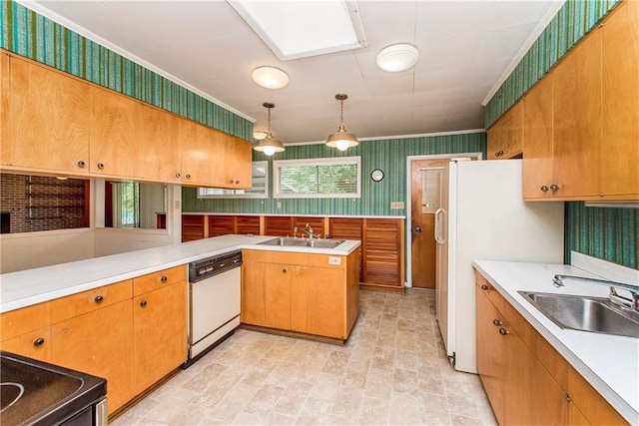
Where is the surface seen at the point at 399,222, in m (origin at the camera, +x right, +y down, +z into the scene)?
(1.30, 0.16, 4.30)

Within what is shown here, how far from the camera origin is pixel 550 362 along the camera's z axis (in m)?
1.01

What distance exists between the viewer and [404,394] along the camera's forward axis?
6.34 ft

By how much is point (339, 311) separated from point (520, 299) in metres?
1.58

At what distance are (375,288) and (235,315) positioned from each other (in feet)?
7.95

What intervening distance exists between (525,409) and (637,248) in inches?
40.5

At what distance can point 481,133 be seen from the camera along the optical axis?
161 inches

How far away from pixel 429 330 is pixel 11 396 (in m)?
3.12

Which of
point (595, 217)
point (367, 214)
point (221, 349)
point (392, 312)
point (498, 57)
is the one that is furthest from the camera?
point (367, 214)

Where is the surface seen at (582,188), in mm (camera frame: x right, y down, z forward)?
(1319, -125, 1338)

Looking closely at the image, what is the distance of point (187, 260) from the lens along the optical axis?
219 centimetres

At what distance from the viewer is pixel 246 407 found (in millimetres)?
1802

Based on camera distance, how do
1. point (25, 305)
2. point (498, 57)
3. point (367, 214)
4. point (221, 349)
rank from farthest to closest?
point (367, 214), point (221, 349), point (498, 57), point (25, 305)

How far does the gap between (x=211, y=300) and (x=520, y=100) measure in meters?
3.12

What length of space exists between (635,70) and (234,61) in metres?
2.33

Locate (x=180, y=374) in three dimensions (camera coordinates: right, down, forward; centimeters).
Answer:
(-112, 130, 214)

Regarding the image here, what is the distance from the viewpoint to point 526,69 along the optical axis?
77.5 inches

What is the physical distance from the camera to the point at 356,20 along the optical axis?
65.6 inches

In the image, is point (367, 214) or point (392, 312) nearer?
point (392, 312)

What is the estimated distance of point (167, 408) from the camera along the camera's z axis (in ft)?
5.83

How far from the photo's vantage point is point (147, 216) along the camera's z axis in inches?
173

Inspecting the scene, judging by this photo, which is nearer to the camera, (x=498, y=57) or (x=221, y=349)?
(x=498, y=57)

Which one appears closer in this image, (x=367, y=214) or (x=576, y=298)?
(x=576, y=298)
